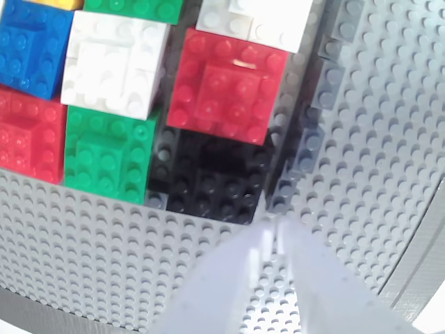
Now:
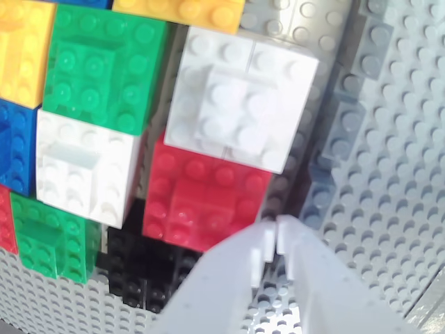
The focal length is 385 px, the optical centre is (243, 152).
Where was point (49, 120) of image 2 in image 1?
[85, 19]
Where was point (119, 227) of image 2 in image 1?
[145, 117]
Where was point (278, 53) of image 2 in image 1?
out of view
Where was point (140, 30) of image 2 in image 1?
out of view
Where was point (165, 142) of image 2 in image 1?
[195, 29]
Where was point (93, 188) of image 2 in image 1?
[125, 74]
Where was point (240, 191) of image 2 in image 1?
[259, 71]
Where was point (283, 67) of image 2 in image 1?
out of view
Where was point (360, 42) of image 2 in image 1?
out of view
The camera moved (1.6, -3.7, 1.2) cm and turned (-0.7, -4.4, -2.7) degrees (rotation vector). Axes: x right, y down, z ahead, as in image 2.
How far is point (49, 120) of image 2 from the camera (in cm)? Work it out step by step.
Match in image 1: (85, 19)
Lens distortion: too large to triangulate
Depth by eye: about 9.5 cm
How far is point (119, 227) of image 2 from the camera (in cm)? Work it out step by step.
Match in image 1: (145, 117)
Lens distortion: too large to triangulate
Depth by eye: about 11.1 cm
